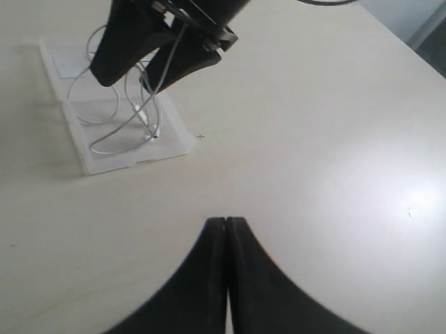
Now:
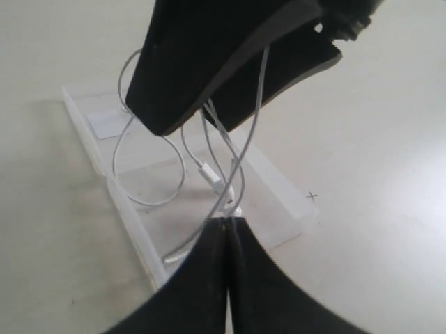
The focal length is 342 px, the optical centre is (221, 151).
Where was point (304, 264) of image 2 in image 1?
[182, 171]
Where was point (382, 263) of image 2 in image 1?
[233, 180]
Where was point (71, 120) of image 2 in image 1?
[43, 61]
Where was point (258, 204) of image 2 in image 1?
[163, 136]
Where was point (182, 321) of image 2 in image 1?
on the gripper
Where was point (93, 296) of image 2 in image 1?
[45, 164]
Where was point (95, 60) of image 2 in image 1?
[67, 21]
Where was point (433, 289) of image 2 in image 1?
[259, 198]
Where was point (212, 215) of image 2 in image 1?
[130, 136]
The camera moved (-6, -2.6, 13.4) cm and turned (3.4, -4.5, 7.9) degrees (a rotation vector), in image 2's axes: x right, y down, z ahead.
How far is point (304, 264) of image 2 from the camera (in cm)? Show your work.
Same point in image 1: (182, 171)
Lens distortion: small
Corrected for the turn = (182, 171) rotated by (-3.4, 4.5, -7.9) degrees = (213, 195)
Shift in x = 213 − 304 = -91 px
Pixels from centre = 213 − 221 = -8 px
Depth = (focal length × move right − pixels from centre × move ahead) ÷ shift = (342 × (-6) − (-8) × 13.4) ÷ (-91) = (-2052 − (-107.2)) ÷ (-91) = -1944.8 ÷ (-91) = 21.4 cm
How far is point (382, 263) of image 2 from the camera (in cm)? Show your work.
Same point in image 1: (233, 180)
Lens distortion: small
Corrected for the turn = (233, 180) rotated by (-3.4, 4.5, -7.9) degrees = (265, 197)
Shift in x = 265 − 382 = -117 px
Pixels from centre = 265 − 221 = 44 px
Depth = (focal length × move right − pixels from centre × move ahead) ÷ shift = (342 × (-6) − 44 × 13.4) ÷ (-117) = (-2052 − 589.6) ÷ (-117) = -2641.6 ÷ (-117) = 22.6 cm
